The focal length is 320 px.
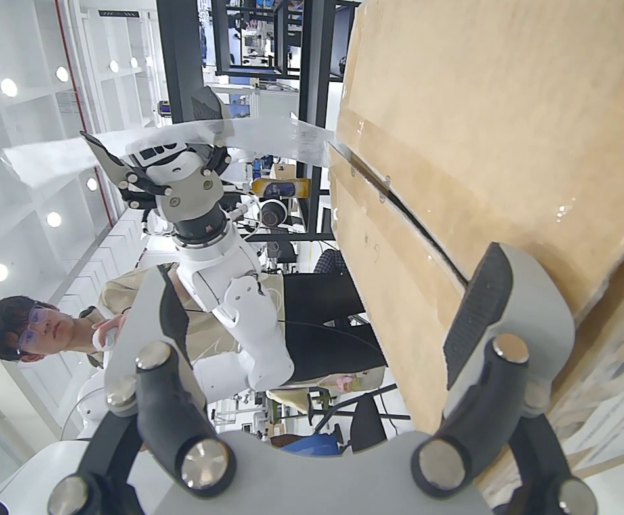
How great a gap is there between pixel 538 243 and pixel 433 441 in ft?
0.223

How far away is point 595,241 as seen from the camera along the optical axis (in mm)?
76

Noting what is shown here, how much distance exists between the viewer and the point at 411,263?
171 millimetres

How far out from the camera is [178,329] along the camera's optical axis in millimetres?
98

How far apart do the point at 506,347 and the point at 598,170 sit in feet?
0.167

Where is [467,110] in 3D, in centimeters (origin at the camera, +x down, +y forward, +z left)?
(-5.8, 11.7, -6.2)

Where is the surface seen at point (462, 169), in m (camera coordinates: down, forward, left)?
(-0.035, 0.123, -0.061)

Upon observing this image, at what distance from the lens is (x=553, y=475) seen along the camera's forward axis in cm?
6.3

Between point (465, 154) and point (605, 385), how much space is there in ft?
0.315

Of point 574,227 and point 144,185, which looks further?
point 144,185

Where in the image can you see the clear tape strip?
[270, 134]

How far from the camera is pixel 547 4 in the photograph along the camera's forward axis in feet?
0.259

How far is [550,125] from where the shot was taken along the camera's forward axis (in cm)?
8.3

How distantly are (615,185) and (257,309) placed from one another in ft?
1.499

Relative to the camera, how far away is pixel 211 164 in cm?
32.9

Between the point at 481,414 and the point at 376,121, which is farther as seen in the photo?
the point at 376,121

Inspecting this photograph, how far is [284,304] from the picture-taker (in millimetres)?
912

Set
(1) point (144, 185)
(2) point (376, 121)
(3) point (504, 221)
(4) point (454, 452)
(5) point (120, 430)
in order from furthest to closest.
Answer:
(1) point (144, 185), (2) point (376, 121), (3) point (504, 221), (5) point (120, 430), (4) point (454, 452)
